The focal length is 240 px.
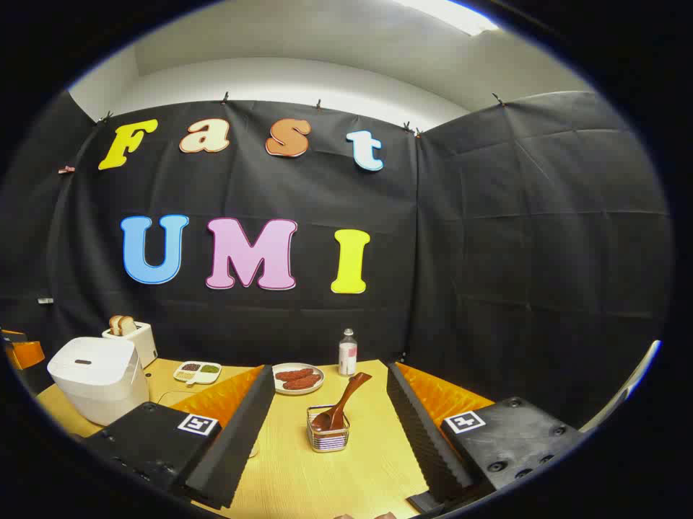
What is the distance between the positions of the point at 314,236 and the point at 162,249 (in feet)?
2.13

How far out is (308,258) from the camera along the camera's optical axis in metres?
0.95

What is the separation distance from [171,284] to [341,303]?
0.73 m

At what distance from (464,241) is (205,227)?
107.2cm

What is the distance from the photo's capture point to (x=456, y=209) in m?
0.95

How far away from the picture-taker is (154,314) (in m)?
0.68

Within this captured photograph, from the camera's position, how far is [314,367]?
730 millimetres

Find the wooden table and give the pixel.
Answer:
[300,476]

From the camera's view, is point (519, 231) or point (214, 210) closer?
point (519, 231)

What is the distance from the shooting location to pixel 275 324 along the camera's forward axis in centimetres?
87.8

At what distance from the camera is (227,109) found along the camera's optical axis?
0.80 m

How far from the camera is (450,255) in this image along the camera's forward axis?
956mm

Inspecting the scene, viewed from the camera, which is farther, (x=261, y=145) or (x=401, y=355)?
(x=401, y=355)

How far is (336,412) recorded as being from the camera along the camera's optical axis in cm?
36.2

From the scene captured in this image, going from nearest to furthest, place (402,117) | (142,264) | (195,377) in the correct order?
(195,377) < (142,264) < (402,117)

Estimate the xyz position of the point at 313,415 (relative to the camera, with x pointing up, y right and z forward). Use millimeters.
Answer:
(-365, -61, 373)

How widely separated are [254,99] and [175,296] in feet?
3.81

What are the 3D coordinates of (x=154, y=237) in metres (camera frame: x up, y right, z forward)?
(0.108, -0.765, 0.689)
